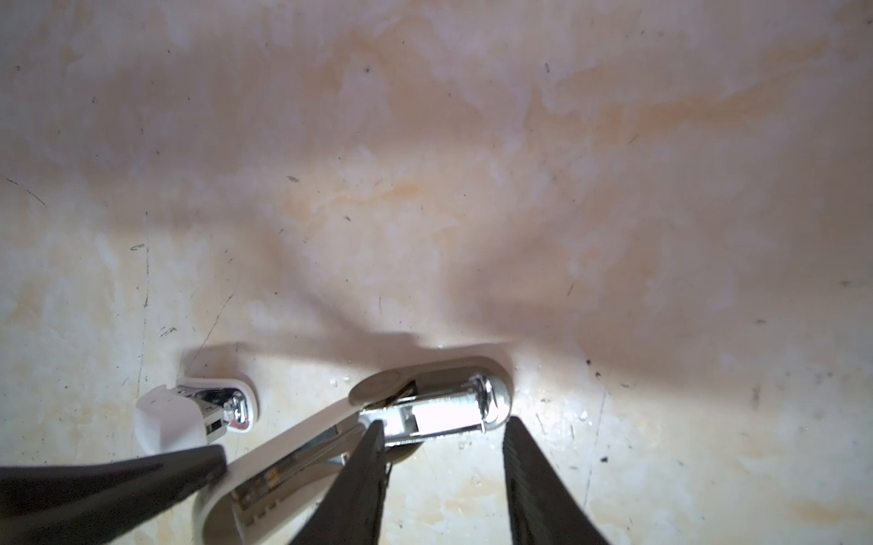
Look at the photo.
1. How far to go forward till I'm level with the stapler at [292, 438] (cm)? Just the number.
1.2
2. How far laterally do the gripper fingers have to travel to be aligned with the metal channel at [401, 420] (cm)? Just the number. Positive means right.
-1.5
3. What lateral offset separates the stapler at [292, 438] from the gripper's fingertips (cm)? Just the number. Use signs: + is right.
-5.4
